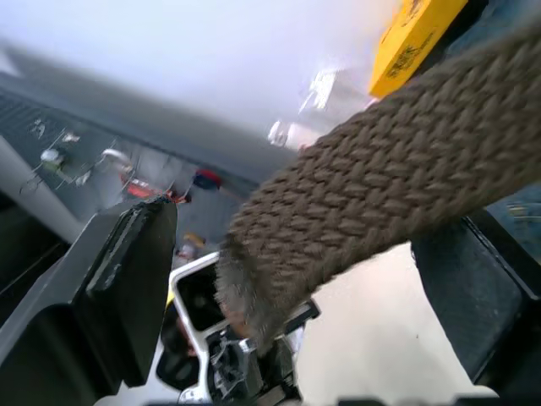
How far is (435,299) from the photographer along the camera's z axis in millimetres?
81

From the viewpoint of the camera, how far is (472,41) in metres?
0.429

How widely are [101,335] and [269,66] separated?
0.732 m

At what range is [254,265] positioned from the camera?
71 mm

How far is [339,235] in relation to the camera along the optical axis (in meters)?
0.064

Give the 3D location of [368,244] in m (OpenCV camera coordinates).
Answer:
(0.018, 0.008, 0.063)

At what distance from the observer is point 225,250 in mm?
77

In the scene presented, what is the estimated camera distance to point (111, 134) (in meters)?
0.915

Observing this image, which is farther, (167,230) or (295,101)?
(295,101)

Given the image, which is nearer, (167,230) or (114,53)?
(167,230)

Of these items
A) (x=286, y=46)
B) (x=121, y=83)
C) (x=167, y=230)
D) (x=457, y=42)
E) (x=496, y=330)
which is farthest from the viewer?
(x=121, y=83)

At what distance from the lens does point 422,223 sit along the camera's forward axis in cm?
6.2

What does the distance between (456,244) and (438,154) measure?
0.022 metres

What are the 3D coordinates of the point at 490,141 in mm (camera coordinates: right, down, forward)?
(41, -11, 62)

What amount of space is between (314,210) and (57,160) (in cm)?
123.9

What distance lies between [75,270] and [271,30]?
68.4 centimetres

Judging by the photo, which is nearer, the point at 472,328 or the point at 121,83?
the point at 472,328

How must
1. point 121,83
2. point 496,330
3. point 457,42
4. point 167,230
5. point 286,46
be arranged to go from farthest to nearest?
point 121,83, point 286,46, point 457,42, point 167,230, point 496,330

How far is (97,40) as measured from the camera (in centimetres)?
79.2

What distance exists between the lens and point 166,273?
0.086 m

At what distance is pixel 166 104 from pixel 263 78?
307mm

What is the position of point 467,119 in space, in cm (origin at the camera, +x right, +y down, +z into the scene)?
(3.6, -1.5, 6.1)
